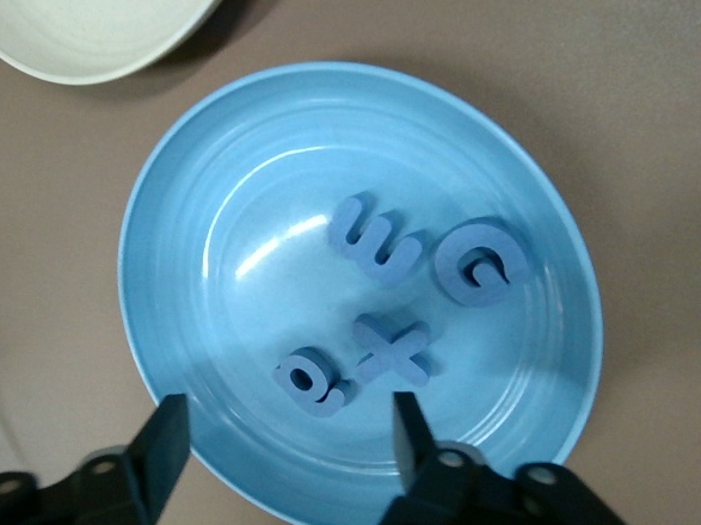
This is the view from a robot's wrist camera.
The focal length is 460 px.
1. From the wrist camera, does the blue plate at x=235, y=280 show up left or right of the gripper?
left
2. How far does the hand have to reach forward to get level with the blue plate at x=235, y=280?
2.4 inches
